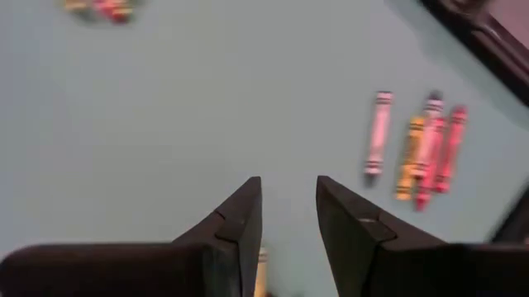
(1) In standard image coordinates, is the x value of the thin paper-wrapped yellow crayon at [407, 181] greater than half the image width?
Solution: yes
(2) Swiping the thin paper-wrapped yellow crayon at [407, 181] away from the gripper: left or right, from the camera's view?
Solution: right
